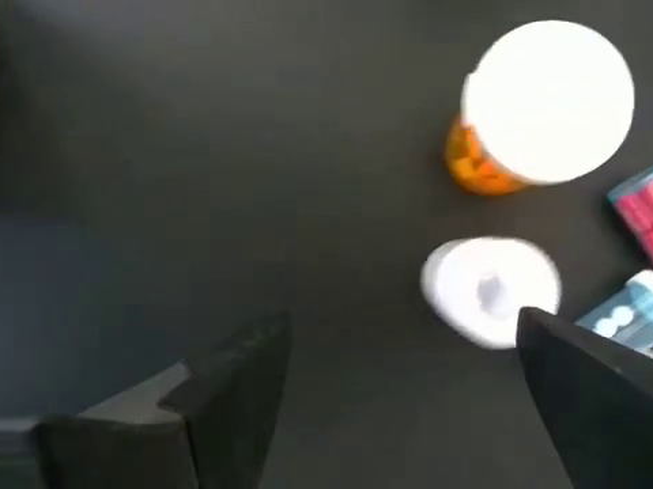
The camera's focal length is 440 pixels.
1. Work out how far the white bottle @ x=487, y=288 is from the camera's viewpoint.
133 mm
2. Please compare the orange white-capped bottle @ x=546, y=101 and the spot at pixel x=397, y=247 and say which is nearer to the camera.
The orange white-capped bottle @ x=546, y=101
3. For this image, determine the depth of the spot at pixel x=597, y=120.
127 mm
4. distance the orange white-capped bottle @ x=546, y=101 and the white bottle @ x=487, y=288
60 mm
